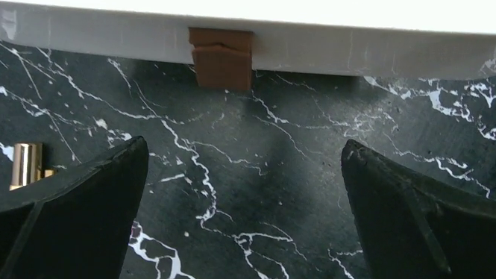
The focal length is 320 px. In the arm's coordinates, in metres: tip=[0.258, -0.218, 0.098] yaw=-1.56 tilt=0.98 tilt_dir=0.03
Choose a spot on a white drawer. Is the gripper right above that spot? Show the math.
White drawer: pixel (438, 1)
Going straight down, the gripper lands at: (248, 141)
Error right in the image ≈ 0.054 m
Error up in the image ≈ 0.040 m
Image right, in the arm's axes = (cos(yaw), sin(yaw)) = (cos(-1.56), sin(-1.56)) = (0.011, -1.000)
Image up, in the arm's axes = (-sin(yaw), cos(yaw)) = (1.000, 0.011)
Move = error right × image right + error up × image up = 0.054 × (0.011, -1.000) + 0.040 × (1.000, 0.011) = (0.041, -0.054) m
Goal = tip + move = (0.258, -0.218) + (0.041, -0.054) = (0.299, -0.272) m
Distance to move = √(0.041² + (-0.054)²) = 0.068 m
Lined up (within 0.02 m)? 0.068 ≥ 0.02, so no
